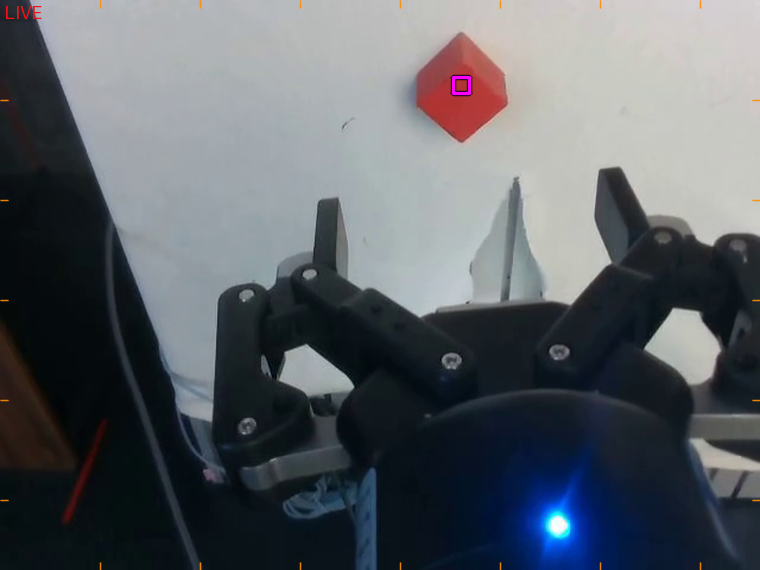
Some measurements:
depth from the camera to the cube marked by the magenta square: 21 inches
